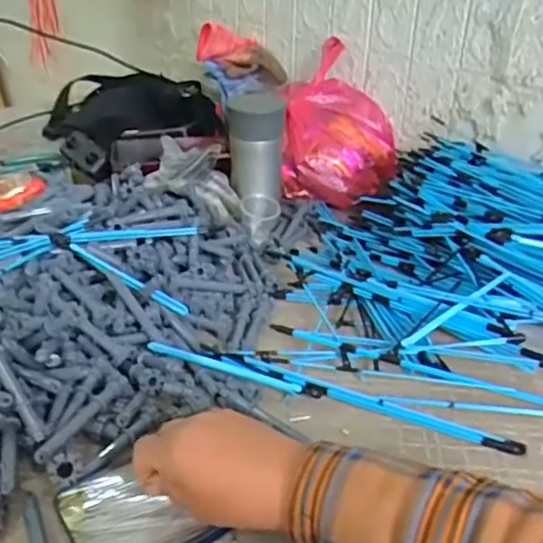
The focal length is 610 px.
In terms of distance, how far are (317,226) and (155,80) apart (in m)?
0.462

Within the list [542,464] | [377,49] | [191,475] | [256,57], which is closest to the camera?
[191,475]

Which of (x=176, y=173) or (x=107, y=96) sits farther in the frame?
(x=107, y=96)

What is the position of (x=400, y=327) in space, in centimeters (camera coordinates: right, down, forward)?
(13.0, 5.7, 61.1)

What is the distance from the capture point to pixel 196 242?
68.1 centimetres

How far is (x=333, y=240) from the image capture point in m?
0.766

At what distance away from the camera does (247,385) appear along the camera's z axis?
535 mm

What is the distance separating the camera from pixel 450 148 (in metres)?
0.741

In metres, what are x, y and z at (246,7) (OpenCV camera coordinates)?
(-0.042, -0.451, 1.035)

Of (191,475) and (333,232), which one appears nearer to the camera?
(191,475)

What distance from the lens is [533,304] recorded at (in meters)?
0.607

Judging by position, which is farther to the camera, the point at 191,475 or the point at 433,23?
the point at 433,23

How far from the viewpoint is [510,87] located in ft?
2.351

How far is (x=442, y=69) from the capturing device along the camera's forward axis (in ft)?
2.565

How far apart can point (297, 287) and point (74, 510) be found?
0.326 meters

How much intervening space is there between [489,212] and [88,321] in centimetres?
44.1

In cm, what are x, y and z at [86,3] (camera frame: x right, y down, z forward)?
(-44.3, -64.1, 145.1)

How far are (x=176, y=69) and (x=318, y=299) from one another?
808mm

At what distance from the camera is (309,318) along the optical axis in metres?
0.655

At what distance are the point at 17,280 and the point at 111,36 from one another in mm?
1008

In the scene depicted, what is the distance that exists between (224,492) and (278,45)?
2.690ft

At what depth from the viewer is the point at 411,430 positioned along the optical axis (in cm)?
50.7

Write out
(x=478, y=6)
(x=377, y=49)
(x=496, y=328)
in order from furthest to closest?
(x=377, y=49), (x=478, y=6), (x=496, y=328)
